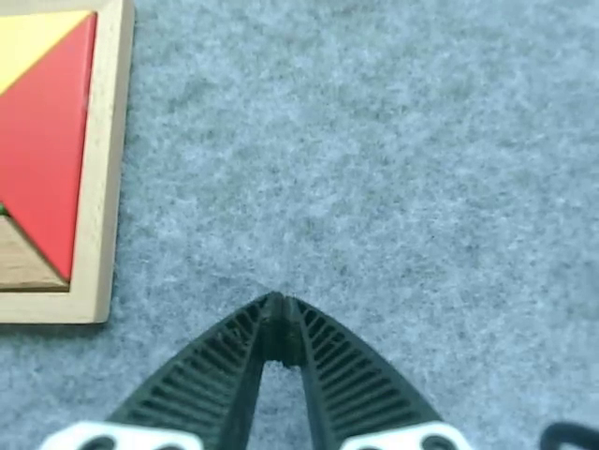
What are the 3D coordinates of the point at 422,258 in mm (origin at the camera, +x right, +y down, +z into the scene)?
(37, 11, 140)

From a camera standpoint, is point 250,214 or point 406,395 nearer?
point 406,395

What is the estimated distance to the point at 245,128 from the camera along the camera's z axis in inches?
6.00

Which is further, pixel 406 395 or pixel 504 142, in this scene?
pixel 504 142

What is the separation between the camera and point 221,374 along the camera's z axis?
0.303 ft

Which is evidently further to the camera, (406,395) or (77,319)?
(77,319)

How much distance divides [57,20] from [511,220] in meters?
0.176

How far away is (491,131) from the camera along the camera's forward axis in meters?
0.145

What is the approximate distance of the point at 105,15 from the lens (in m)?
0.155

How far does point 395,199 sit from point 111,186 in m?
0.098

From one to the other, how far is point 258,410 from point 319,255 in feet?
0.174

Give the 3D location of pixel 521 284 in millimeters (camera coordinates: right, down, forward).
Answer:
(68, 19, 136)

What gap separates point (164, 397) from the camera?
87mm

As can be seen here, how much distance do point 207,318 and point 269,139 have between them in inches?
2.58

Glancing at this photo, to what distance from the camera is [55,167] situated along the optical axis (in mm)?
144

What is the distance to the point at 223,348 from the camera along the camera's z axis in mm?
101

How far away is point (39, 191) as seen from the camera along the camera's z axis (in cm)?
14.3

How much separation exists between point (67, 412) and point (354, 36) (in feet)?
0.536

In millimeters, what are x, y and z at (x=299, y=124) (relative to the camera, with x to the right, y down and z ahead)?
(-4, -36, 151)

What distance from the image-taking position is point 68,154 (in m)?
0.145

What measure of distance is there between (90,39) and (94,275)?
0.085m
